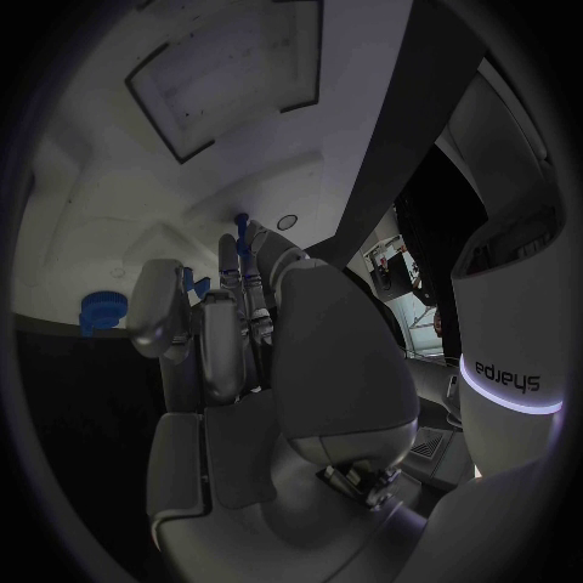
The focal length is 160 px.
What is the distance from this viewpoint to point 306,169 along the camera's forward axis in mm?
111

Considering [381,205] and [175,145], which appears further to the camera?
[381,205]

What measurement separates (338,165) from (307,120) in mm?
57

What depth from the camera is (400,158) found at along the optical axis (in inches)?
5.49

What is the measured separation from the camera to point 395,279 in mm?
1487

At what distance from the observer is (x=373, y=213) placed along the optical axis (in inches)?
9.91

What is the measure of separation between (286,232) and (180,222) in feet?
0.362

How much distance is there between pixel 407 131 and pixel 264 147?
0.469 ft

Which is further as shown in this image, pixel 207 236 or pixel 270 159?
pixel 207 236

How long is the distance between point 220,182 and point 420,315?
14.123 ft

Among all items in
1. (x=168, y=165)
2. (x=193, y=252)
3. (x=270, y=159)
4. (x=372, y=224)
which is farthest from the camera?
(x=372, y=224)

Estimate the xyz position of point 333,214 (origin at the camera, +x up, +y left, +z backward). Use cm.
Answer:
(8.1, -6.1, -20.4)

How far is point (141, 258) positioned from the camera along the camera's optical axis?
0.352 feet

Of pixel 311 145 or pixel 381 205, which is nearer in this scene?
pixel 311 145

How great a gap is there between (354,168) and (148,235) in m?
0.186

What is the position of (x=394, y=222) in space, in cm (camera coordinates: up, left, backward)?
(57.4, -112.3, -145.8)

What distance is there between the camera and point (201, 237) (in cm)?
12.6

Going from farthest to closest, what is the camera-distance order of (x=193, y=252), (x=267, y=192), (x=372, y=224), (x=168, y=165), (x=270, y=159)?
(x=372, y=224)
(x=193, y=252)
(x=267, y=192)
(x=270, y=159)
(x=168, y=165)

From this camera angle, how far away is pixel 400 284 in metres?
1.466

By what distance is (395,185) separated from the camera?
190 millimetres

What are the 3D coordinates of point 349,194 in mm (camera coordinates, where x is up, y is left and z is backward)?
(91, -73, -174)

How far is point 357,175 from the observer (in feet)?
0.482

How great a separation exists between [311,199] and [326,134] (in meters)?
0.058
